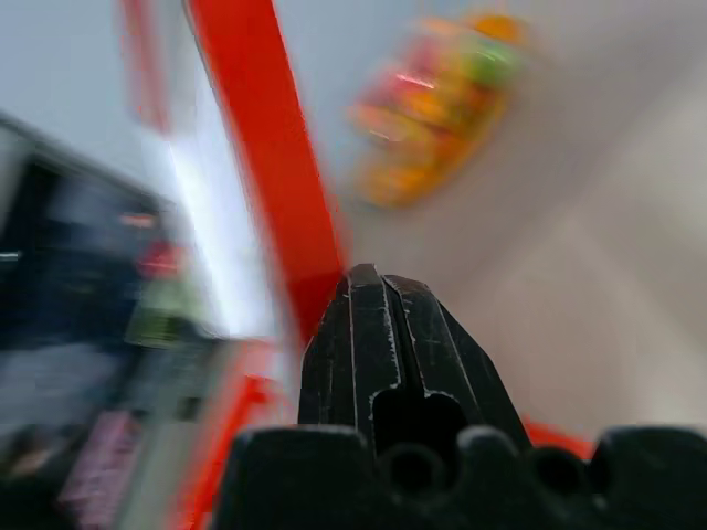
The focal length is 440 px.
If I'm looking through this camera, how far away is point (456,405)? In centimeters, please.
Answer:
It's about 6.0 centimeters away.
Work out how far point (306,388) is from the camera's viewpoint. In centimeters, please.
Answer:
It's 6.4 centimeters away.
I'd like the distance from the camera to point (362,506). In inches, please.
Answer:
The camera is 2.0 inches from point (362,506).
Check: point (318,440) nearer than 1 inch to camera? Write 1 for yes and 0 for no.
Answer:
0
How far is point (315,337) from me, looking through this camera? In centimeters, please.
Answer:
That's 7.2 centimeters.
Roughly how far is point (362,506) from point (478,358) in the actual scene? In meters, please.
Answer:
Estimated: 0.028 meters.
